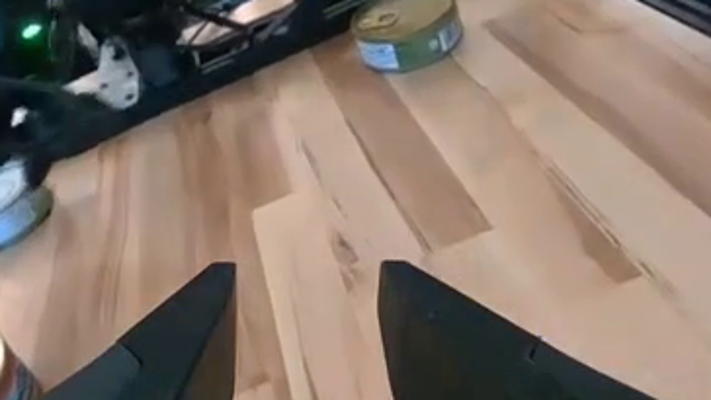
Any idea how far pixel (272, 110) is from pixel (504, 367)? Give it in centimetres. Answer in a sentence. Measured in 3D, the distance from pixel (272, 110) to pixel (504, 367) is 48.3 cm.
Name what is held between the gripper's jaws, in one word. Nothing
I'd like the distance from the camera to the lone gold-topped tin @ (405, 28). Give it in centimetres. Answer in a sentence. The distance from the camera to the lone gold-topped tin @ (405, 28) is 50.5 cm.
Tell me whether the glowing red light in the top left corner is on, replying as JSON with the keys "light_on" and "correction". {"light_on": true, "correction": "The glowing light in the top left corner is green, not red."}
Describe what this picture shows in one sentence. Two dark gripper jaws reach over a wood-plank surface with a few round tins around the edges and some black equipment at the top left.
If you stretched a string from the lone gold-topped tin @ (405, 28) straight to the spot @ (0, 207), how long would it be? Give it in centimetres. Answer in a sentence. Taking depth into account, the lone gold-topped tin @ (405, 28) and the spot @ (0, 207) are 36.2 cm apart.
